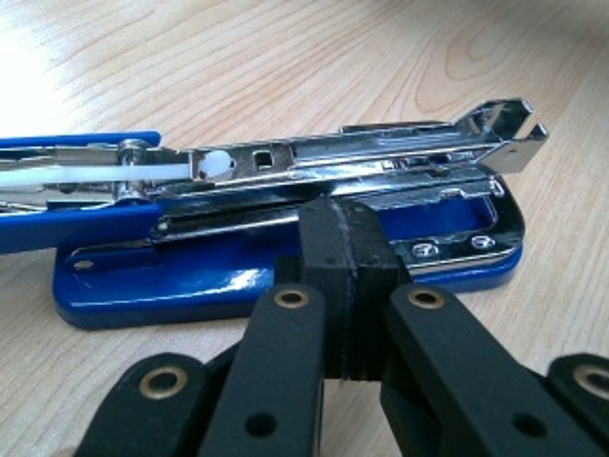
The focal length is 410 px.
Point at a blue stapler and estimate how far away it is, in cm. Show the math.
Location: (166, 223)
Endpoints: (214, 147), (226, 316)
Span in the image = √((226 - 214)² + (316 - 147)²) = 169 px
True span ≈ 4.4 cm
Depth = focal length · true span / span in the image = 410 · 4.4 / 169 = 10.7 cm
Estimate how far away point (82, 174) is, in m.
0.095
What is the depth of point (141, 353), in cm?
10.5
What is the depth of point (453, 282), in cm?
11.7
